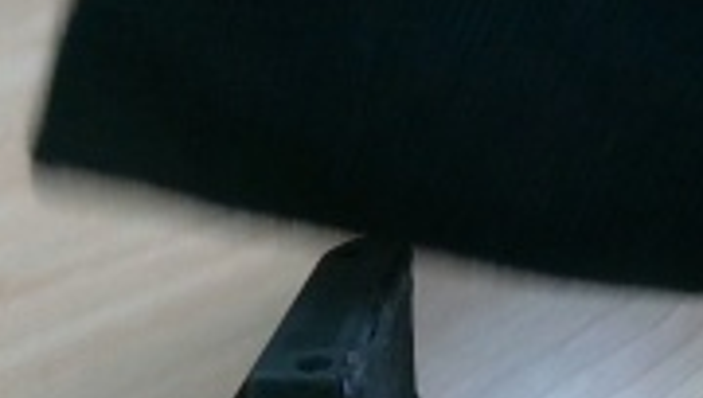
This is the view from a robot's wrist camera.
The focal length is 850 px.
Which is closer: the spot at pixel (232, 239), the spot at pixel (337, 349)?
(1) the spot at pixel (232, 239)
(2) the spot at pixel (337, 349)
Answer: 2
which is nearer, the spot at pixel (146, 372) or the spot at pixel (318, 337)
(1) the spot at pixel (318, 337)
(2) the spot at pixel (146, 372)
Answer: 1
How far does the camera sit from the spot at pixel (646, 115)?
(1) 41 mm
(2) 70 mm
(3) 120 mm
Answer: 2
Camera-to-spot at pixel (271, 376) range?
(1) 75 mm
(2) 37 mm
(3) 9 mm
(4) 18 mm
Answer: 1
How far is the spot at pixel (462, 204) located from the spot at pixel (232, 239)?
(1) 591 mm
(2) 88 mm
(3) 313 mm
(4) 166 mm
Answer: 4
Quick one: depth of the spot at pixel (462, 204)?
(1) 144 mm
(2) 77 mm
Answer: 2
